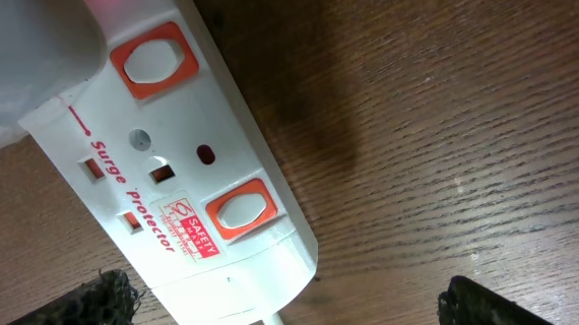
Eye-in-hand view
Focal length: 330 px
The spot at pixel <433, 59> closer than the spot at pixel <62, 302>? No
what depth is the spot at pixel <48, 99> at
I need it in metres. Leave out the unit. 0.081
depth of the spot at pixel <93, 70>
I need it in metres. Leave out the unit. 0.085
Tell me if the spot at pixel <265, 266> is nearer to the camera than 0.16 meters. Yes
Distance from camera: which is greater, the spot at pixel <65, 215> or the spot at pixel <432, 127>? spot at pixel <65, 215>
What's the as-the-crow-flies distance from the spot at pixel <265, 266> to the spot at pixel <65, 215>? I need it in metres. Leave out the unit. 0.103
